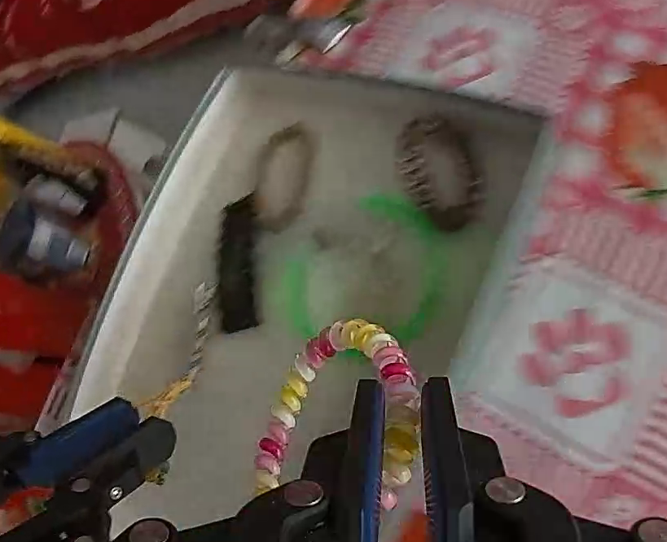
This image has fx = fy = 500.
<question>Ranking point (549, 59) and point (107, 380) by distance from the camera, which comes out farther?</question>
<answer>Of point (549, 59) and point (107, 380), the more remote from the camera is point (107, 380).</answer>
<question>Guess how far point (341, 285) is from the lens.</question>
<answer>In camera coordinates, point (341, 285) has a depth of 0.240 meters.</answer>
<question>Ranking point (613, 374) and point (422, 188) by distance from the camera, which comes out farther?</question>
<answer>Of point (613, 374) and point (422, 188), the more remote from the camera is point (422, 188).</answer>
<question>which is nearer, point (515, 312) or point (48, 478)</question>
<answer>Between point (515, 312) and point (48, 478), the lens is nearest to point (48, 478).</answer>
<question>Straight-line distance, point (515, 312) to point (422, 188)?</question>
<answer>A string stretched from point (515, 312) to point (422, 188) would measure 0.070 meters.</answer>
